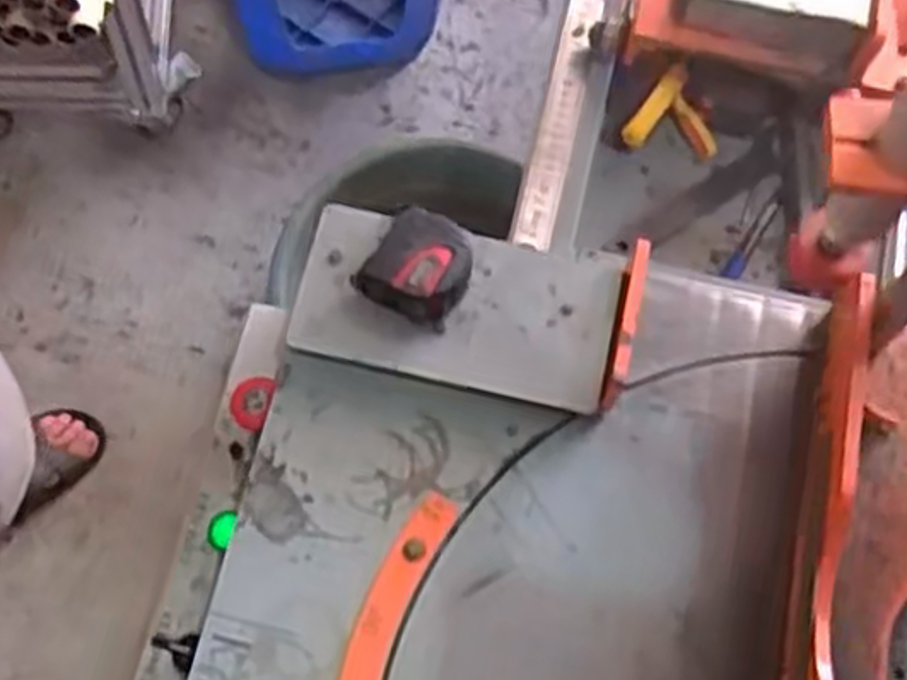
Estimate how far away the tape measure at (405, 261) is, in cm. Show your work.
Edge pixels: (452, 221), (391, 311)
Actual span: about 7.0 cm
Span in pixels = sqrt((452 - 391)^2 + (311 - 221)^2) = 109 px
Focal length: about 1140 px
Depth = focal length * actual span / span in pixels = 1140 * 7.0 / 109 = 73.2 cm
